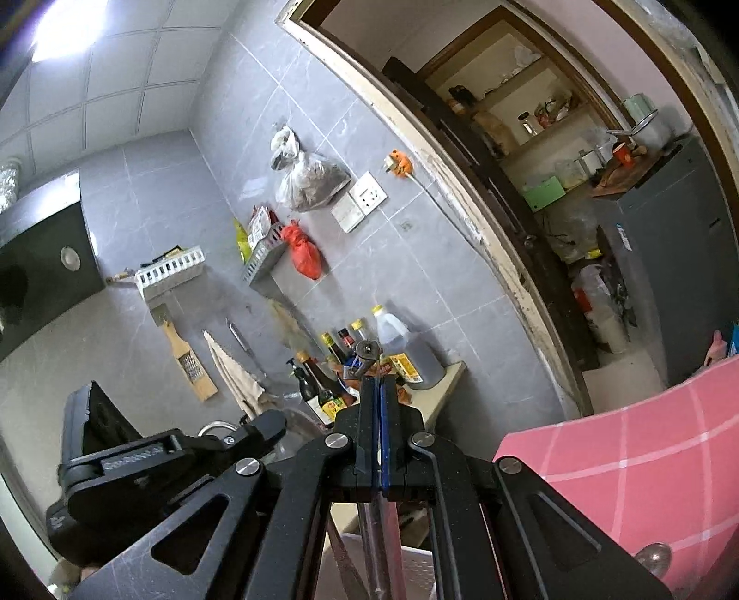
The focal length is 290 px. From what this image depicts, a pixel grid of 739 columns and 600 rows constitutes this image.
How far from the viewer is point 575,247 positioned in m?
1.429

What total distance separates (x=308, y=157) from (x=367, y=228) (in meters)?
0.251

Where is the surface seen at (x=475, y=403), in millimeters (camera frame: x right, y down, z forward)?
(307, 272, 765)

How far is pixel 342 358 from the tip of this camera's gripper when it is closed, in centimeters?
83.0

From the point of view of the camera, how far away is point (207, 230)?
3.158 feet

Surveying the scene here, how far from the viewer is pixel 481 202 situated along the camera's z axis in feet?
1.878

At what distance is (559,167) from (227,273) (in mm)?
1877

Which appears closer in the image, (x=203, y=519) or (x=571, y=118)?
(x=203, y=519)

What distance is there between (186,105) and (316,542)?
162.0cm

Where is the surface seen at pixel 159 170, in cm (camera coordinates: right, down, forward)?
(-93.8, -62.6, 88.2)

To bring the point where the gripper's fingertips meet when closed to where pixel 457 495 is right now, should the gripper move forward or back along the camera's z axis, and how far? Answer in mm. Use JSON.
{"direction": "back", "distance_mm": 76}

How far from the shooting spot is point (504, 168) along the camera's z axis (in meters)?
1.528

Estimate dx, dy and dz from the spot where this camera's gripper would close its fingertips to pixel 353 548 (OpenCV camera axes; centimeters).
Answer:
(-1.5, 14.5, 3.1)

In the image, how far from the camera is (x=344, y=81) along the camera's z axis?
1.821ft

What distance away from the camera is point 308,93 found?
617 mm

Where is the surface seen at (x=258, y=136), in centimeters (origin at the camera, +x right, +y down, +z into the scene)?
(-39.0, -60.4, 79.4)

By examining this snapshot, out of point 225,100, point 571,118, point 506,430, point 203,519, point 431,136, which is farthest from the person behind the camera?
point 571,118

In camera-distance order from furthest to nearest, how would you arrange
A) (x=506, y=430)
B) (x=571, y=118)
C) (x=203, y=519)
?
(x=571, y=118) > (x=506, y=430) > (x=203, y=519)

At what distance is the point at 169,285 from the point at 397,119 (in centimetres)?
83.5

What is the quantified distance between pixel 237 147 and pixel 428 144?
0.773 meters

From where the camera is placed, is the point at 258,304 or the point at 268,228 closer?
the point at 268,228

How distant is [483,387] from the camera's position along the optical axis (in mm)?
727

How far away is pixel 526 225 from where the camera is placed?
1.192m

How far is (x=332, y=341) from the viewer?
963mm

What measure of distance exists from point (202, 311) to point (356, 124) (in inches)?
29.95

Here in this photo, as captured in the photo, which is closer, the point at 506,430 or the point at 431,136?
the point at 431,136

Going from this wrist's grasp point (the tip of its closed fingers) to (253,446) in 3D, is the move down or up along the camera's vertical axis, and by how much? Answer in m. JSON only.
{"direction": "down", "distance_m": 0.041}
